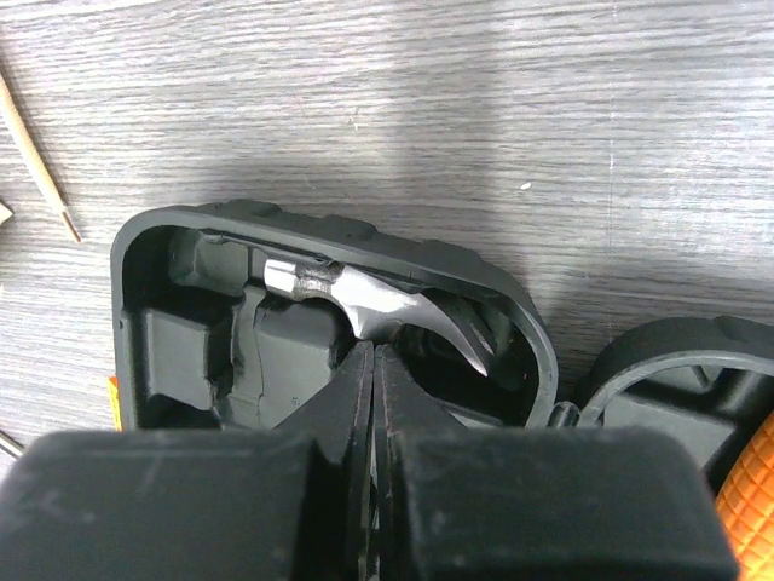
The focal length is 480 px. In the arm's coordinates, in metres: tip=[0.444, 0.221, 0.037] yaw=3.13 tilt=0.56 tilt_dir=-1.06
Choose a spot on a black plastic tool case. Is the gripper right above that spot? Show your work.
Black plastic tool case: pixel (215, 351)
Where the gripper would land: (393, 322)
Error right in the picture: about -0.060 m
Error up in the picture: about -0.010 m
Picture right, in the arm's axes = (cos(yaw), sin(yaw)) = (cos(3.13), sin(3.13)) = (-1.000, 0.012)
Picture up, in the arm's axes = (-sin(yaw), cos(yaw)) = (-0.012, -1.000)
Move = error right * picture right + error up * picture up = -0.060 * (-1.000, 0.012) + (-0.010) * (-0.012, -1.000) = (0.060, 0.009) m
New position = tip + move = (0.444, 0.221) + (0.060, 0.009) = (0.504, 0.230) m
Distance to move = sqrt(0.060^2 + 0.009^2) = 0.061 m
Lined up (within 0.02 m)? 0.061 >= 0.02, so no
